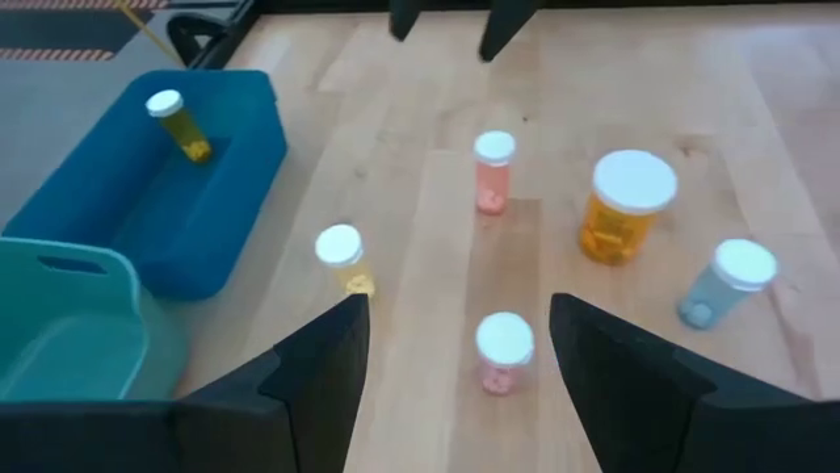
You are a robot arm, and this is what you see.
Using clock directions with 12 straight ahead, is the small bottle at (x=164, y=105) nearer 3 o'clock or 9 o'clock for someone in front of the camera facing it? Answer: 3 o'clock
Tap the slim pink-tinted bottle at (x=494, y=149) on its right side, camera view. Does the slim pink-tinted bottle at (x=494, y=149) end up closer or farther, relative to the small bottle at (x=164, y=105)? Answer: closer
